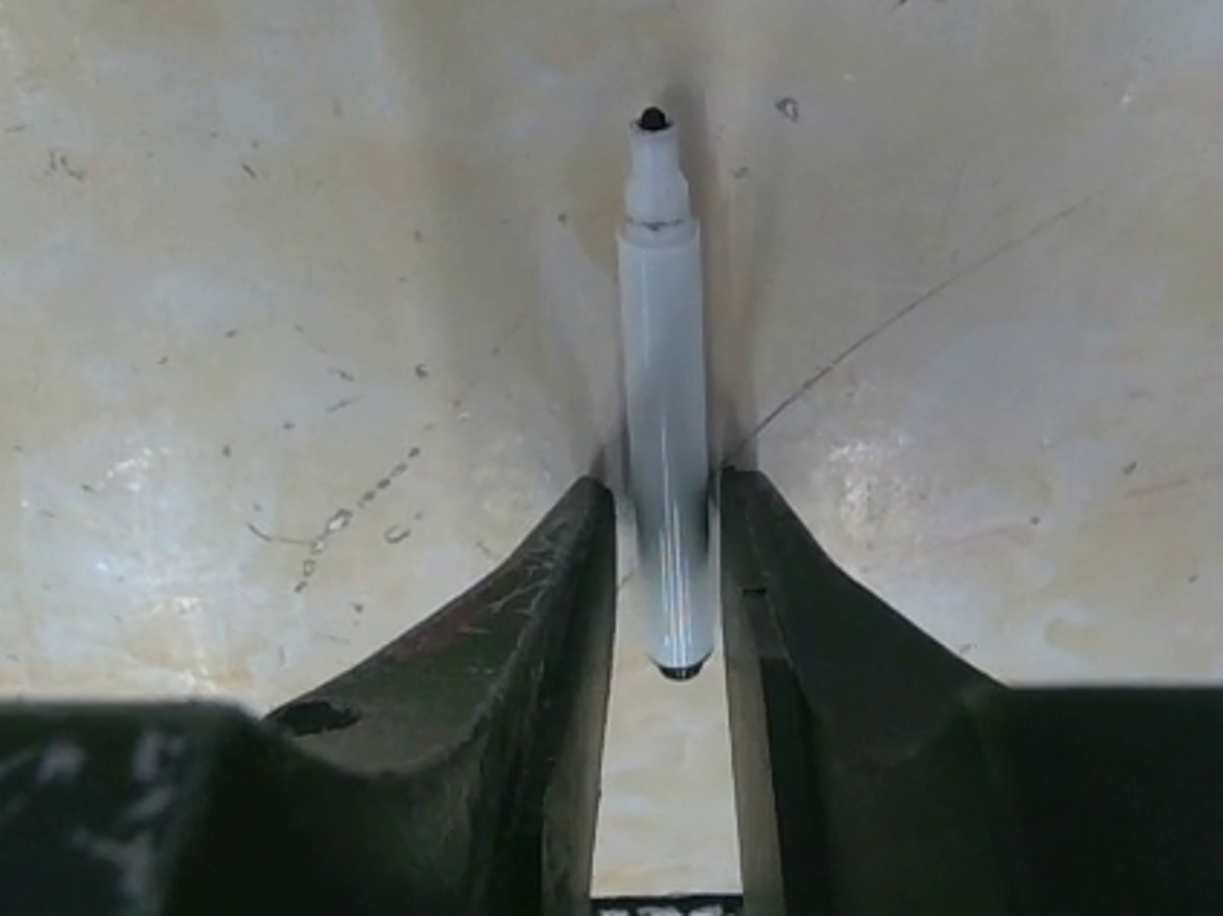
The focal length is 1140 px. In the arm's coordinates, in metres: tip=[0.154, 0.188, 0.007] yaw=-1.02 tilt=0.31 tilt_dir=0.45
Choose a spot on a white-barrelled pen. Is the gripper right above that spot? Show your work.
White-barrelled pen: pixel (660, 241)
Where the gripper would land: (668, 483)
Offset right in the image ≈ -0.001 m
Offset up in the image ≈ 0.038 m
Image right, in the arm's axes = (cos(yaw), sin(yaw)) = (cos(-1.02), sin(-1.02)) = (0.523, -0.852)
Image up, in the arm's axes = (-sin(yaw), cos(yaw)) = (0.852, 0.523)
Move = offset right × image right + offset up × image up = -0.001 × (0.523, -0.852) + 0.038 × (0.852, 0.523) = (0.032, 0.021) m
New position = tip + move = (0.154, 0.188) + (0.032, 0.021) = (0.186, 0.209) m
Length of the move = √(0.032² + 0.021²) = 0.038 m
Lined up (within 0.02 m)? 0.038 ≥ 0.02, so no
